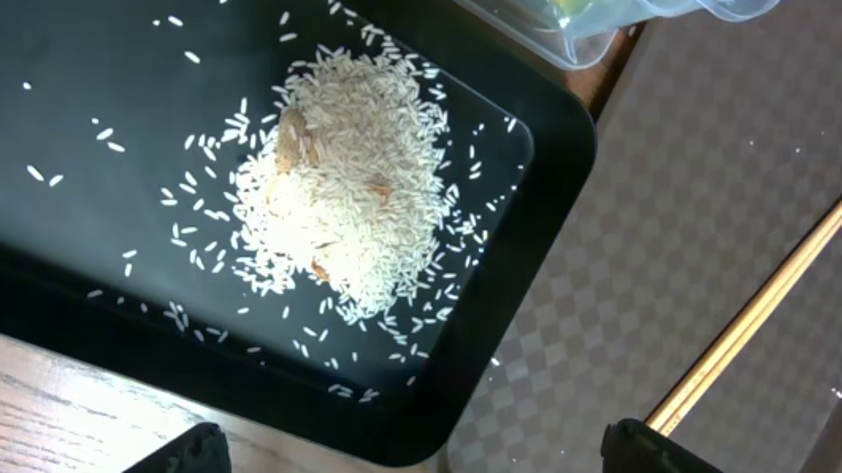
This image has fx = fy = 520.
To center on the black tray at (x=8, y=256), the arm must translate left.
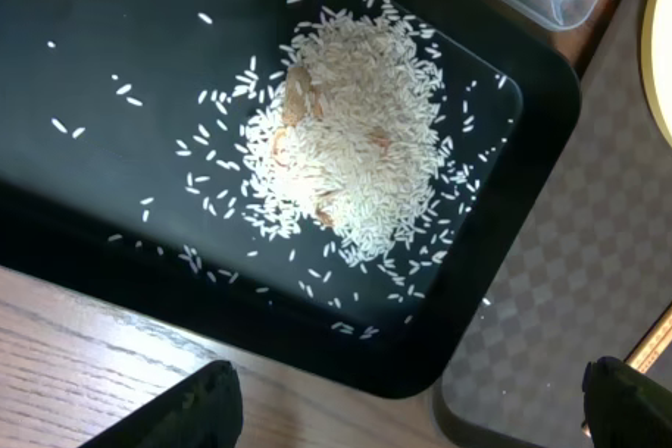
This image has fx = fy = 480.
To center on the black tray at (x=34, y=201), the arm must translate left.
